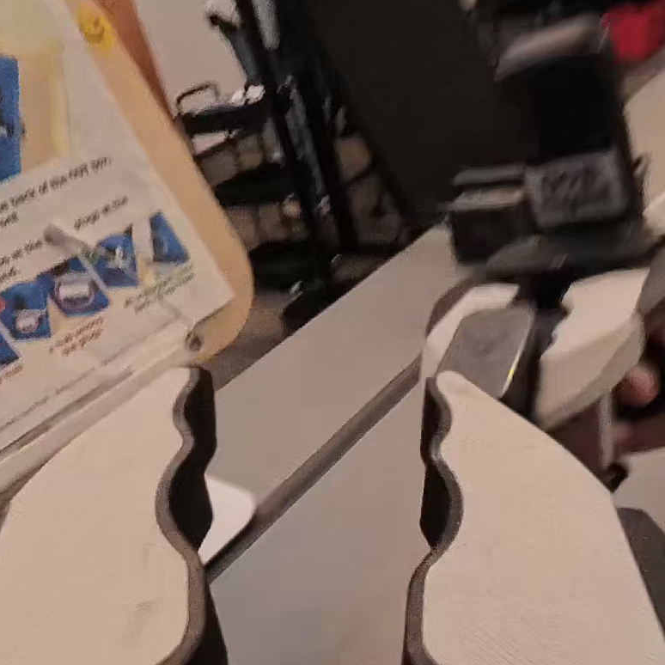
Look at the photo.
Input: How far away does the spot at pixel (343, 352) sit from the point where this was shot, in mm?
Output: 635 millimeters
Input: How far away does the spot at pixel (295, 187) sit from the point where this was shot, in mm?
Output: 2169 millimeters
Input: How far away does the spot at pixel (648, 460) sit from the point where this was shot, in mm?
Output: 412 millimeters
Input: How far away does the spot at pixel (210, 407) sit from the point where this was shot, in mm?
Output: 117 millimeters
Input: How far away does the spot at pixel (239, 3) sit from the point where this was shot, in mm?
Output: 1965 millimeters
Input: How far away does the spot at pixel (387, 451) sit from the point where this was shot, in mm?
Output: 484 millimeters
